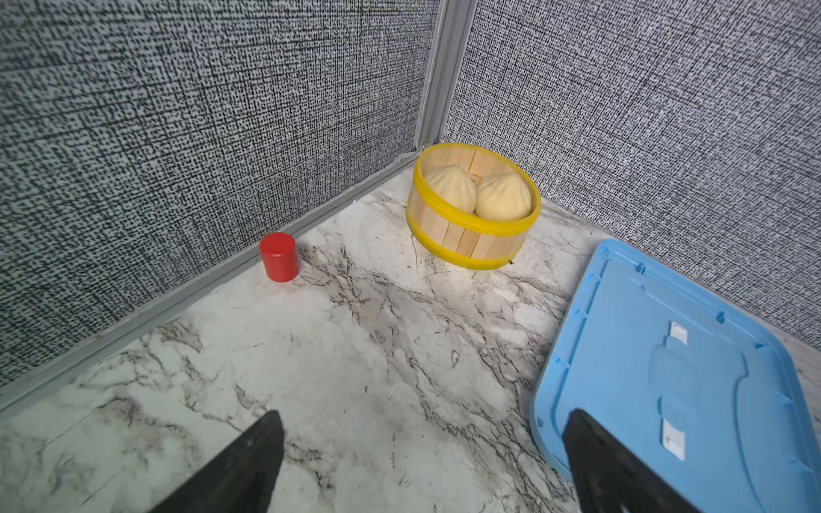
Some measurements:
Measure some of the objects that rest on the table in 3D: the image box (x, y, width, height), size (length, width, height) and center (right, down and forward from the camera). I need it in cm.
- red cylinder: [260, 233, 39, 50], [3.0, 2.4, 3.7], [-12.3, 0.4, 27.8] cm

